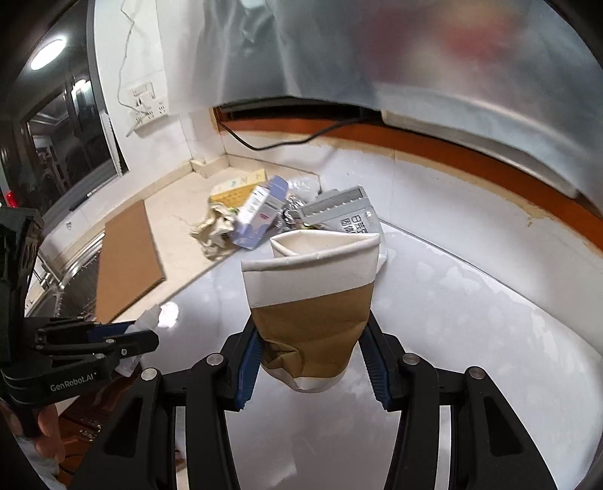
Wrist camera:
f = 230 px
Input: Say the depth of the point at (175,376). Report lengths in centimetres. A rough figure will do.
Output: Roughly 7 cm
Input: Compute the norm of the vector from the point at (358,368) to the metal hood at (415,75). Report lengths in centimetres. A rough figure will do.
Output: Roughly 28 cm
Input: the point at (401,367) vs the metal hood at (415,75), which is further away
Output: The metal hood at (415,75)
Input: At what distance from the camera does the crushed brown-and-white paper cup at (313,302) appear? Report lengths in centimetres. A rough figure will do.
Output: Roughly 9 cm
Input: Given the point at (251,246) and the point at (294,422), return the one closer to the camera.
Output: The point at (294,422)
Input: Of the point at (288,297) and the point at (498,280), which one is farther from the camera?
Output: The point at (498,280)
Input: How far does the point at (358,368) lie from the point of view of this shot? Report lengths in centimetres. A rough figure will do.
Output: Roughly 19 cm
